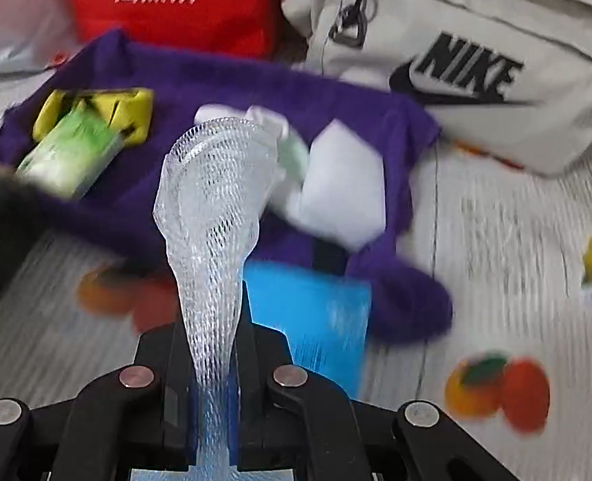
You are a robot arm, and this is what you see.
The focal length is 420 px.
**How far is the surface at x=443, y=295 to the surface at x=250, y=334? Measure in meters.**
0.198 meters

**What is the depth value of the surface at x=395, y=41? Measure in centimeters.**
32.0 centimeters

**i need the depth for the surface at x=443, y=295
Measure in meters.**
0.260 meters

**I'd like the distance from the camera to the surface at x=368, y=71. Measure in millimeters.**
351 millimeters

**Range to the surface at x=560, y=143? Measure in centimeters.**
33.5 centimeters

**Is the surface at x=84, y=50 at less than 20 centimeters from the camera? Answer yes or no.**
no

